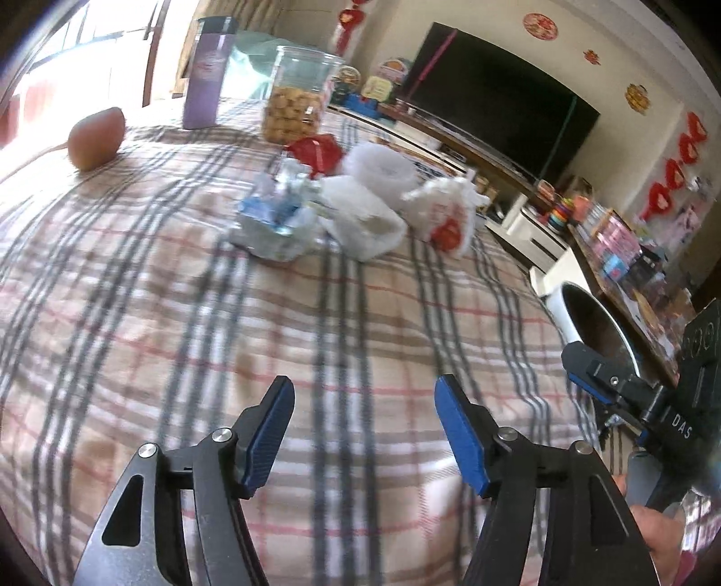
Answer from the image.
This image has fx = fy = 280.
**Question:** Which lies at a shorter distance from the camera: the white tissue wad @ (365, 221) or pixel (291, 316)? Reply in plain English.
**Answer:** Pixel (291, 316) is closest.

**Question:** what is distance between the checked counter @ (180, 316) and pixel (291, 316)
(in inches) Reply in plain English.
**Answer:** Roughly 2.6 in in a straight line.

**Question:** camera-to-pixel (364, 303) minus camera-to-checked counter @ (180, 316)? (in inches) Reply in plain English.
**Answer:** Roughly 2.1 in farther from the camera.

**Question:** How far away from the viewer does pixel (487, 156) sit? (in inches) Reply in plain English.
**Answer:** 54.7 in from the camera.

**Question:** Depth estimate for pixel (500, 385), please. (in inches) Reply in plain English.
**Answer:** Its depth is about 7.2 in.

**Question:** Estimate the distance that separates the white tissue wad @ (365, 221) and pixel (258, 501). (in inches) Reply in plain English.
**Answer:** Estimated: 7.4 in.

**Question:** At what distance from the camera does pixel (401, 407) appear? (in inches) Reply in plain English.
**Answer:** It's about 5.8 in away.

